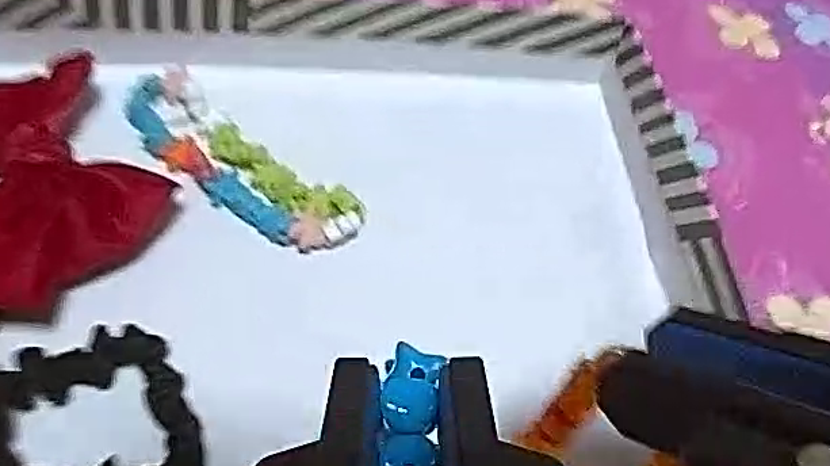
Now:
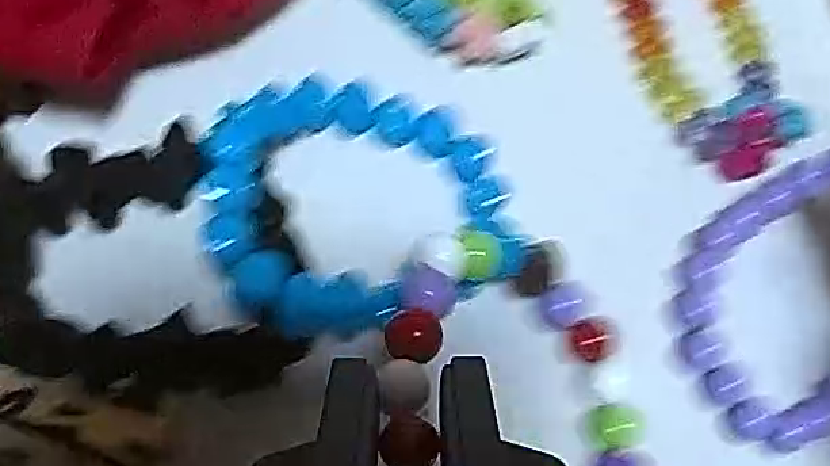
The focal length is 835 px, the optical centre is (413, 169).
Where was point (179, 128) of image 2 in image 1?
[102, 329]
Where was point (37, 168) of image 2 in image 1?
[5, 365]
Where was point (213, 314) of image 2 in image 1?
[132, 459]
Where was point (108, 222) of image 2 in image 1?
[60, 401]
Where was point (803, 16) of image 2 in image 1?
[590, 151]
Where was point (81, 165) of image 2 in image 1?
[38, 362]
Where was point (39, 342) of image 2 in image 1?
out of view
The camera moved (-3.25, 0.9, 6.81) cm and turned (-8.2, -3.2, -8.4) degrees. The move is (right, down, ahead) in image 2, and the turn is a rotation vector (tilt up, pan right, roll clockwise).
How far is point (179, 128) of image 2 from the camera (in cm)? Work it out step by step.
In image 1: (102, 329)
Lens distortion: too large to triangulate
Estimated depth ≈ 16.0 cm
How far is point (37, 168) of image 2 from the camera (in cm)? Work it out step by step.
In image 1: (5, 365)
Lens distortion: too large to triangulate
Estimated depth ≈ 16.1 cm
